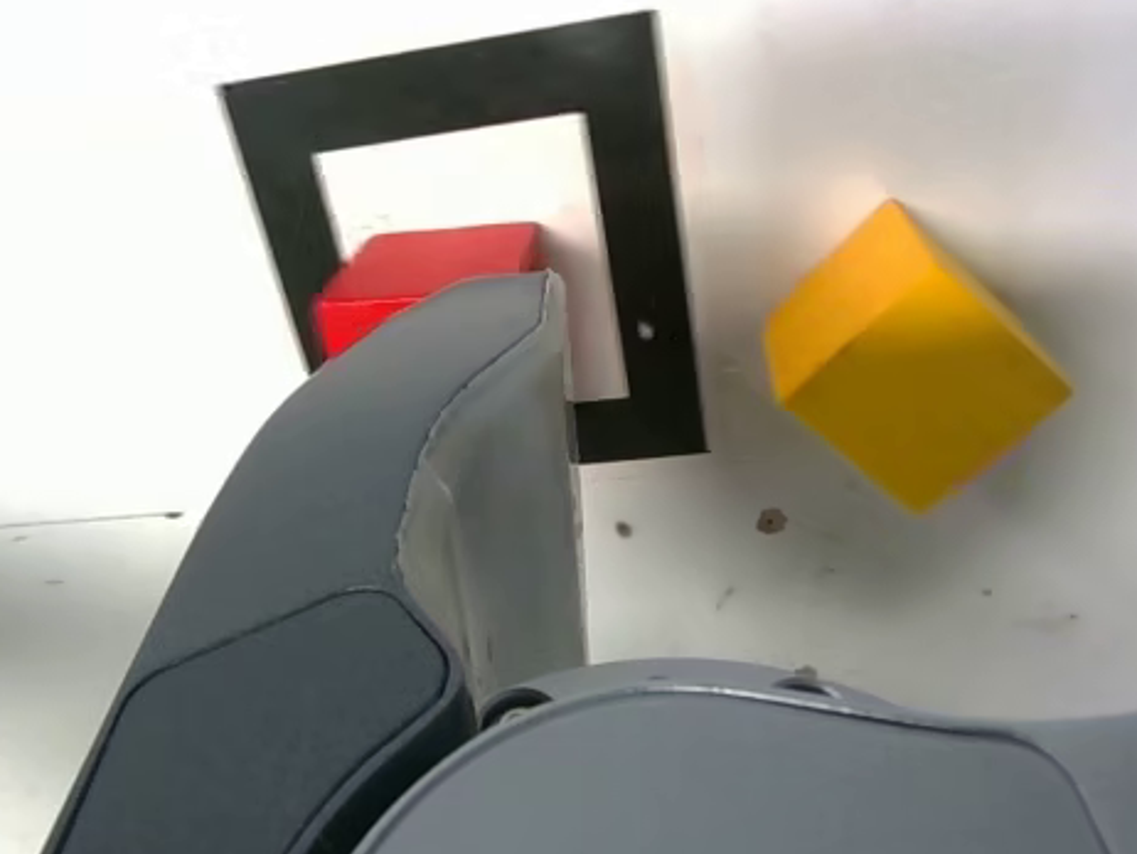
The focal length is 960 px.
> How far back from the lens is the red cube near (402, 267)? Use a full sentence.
The red cube near (402, 267) has a depth from the camera of 20.3 centimeters.
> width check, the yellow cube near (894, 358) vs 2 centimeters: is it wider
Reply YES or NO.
YES
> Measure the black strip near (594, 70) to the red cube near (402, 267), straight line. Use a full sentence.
Measured point to point, the black strip near (594, 70) and the red cube near (402, 267) are 5.8 centimeters apart.
